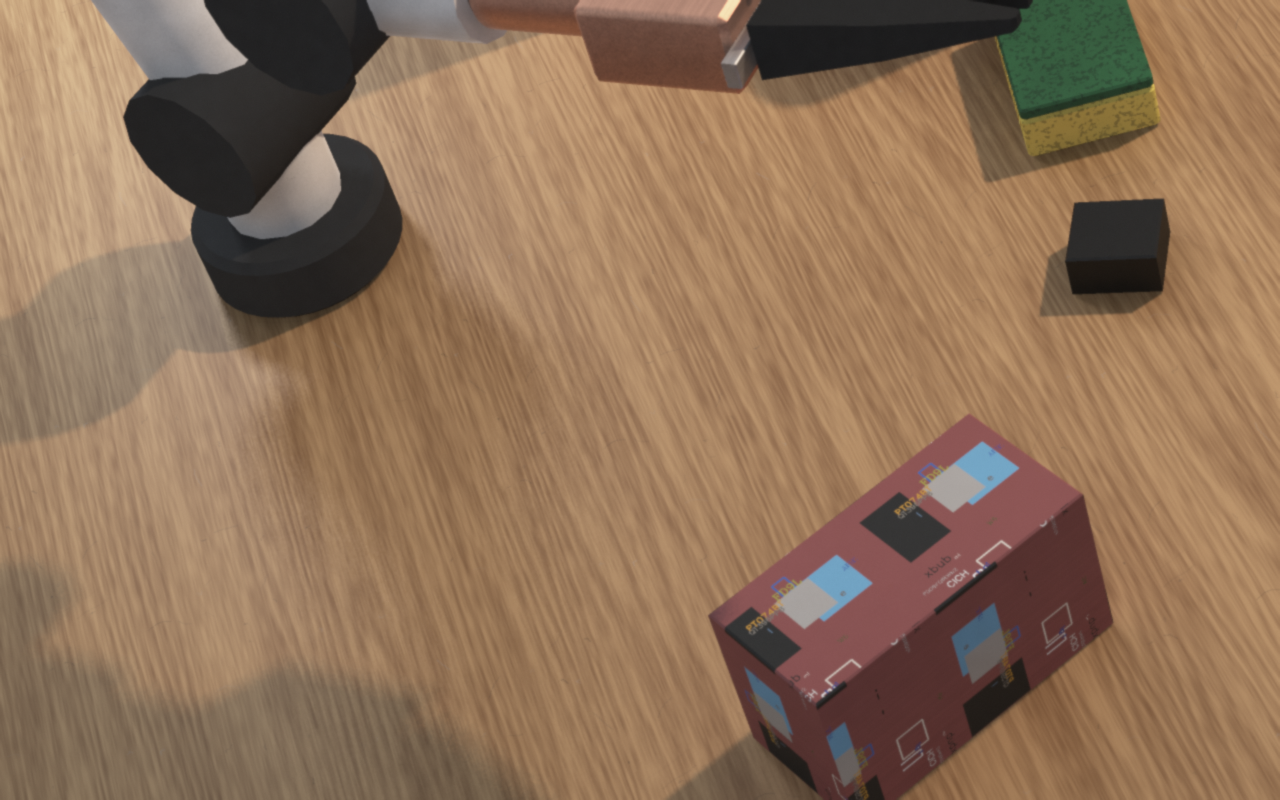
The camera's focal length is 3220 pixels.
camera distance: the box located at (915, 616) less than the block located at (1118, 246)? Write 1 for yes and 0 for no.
1
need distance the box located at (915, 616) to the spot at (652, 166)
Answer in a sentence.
The distance separating the box located at (915, 616) and the spot at (652, 166) is roughly 0.38 m.
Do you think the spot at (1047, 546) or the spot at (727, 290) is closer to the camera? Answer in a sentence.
In the depth comparison of the spot at (1047, 546) and the spot at (727, 290), the closer one is the spot at (1047, 546).
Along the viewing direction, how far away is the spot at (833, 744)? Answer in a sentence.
The estimated depth of the spot at (833, 744) from the camera is 1.15 m.
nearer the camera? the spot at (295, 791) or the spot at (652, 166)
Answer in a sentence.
Out of the spot at (295, 791) and the spot at (652, 166), closest to the camera is the spot at (295, 791).
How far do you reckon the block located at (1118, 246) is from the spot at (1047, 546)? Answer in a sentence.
The distance from the block located at (1118, 246) to the spot at (1047, 546) is 0.20 m.
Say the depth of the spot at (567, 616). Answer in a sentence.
The spot at (567, 616) is at a depth of 1.30 m.
